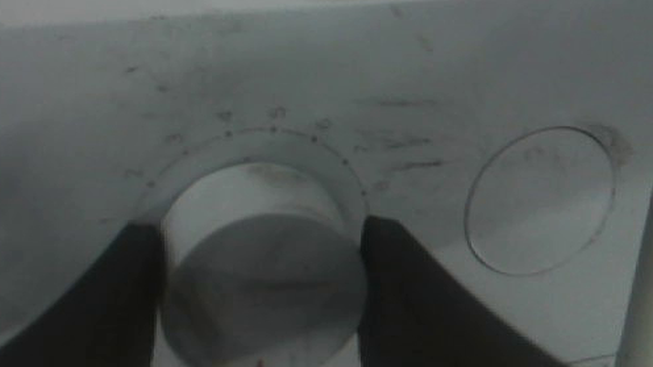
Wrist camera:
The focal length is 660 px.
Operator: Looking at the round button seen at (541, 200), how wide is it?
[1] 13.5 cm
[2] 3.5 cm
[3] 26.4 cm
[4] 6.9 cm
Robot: 2
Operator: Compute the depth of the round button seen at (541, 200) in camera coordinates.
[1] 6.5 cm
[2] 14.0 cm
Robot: 2
